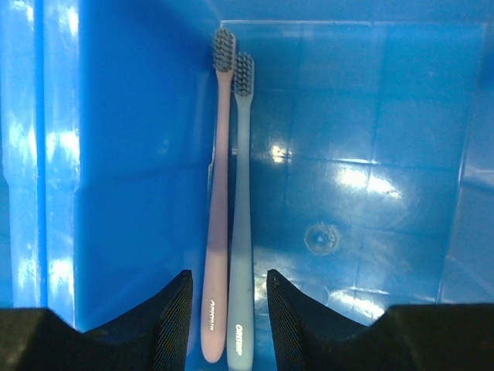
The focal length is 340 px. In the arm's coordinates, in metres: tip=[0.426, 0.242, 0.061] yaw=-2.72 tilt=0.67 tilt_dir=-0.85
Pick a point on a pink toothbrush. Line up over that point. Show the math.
Pink toothbrush: at (217, 225)
Where the gripper would land: (243, 252)
Error right in the image ≈ -0.013 m
Error up in the image ≈ 0.015 m
Image right, in the arm's axes = (cos(yaw), sin(yaw)) = (cos(-2.72), sin(-2.72)) = (-0.912, -0.409)
Image up, in the arm's axes = (-sin(yaw), cos(yaw)) = (0.409, -0.912)
Move = error right × image right + error up × image up = -0.013 × (-0.912, -0.409) + 0.015 × (0.409, -0.912) = (0.018, -0.008) m
Target = tip + move = (0.426, 0.242) + (0.018, -0.008) = (0.444, 0.234) m
Distance to move = √(0.018² + (-0.008)²) = 0.01970 m
Lined up before moving (within 0.02 m)? 0.01970 < 0.02, so yes
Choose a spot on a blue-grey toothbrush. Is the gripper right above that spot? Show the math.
Blue-grey toothbrush: at (241, 225)
Where the gripper would land: (243, 252)
Error right in the image ≈ -0.001 m
Error up in the image ≈ 0.015 m
Image right, in the arm's axes = (cos(yaw), sin(yaw)) = (cos(-2.72), sin(-2.72)) = (-0.912, -0.409)
Image up, in the arm's axes = (-sin(yaw), cos(yaw)) = (0.409, -0.912)
Move = error right × image right + error up × image up = -0.001 × (-0.912, -0.409) + 0.015 × (0.409, -0.912) = (0.007, -0.013) m
Target = tip + move = (0.426, 0.242) + (0.007, -0.013) = (0.433, 0.229) m
Distance to move = √(0.007² + (-0.013)²) = 0.015 m
Lined up (within 0.02 m)? 0.015 < 0.02, so yes
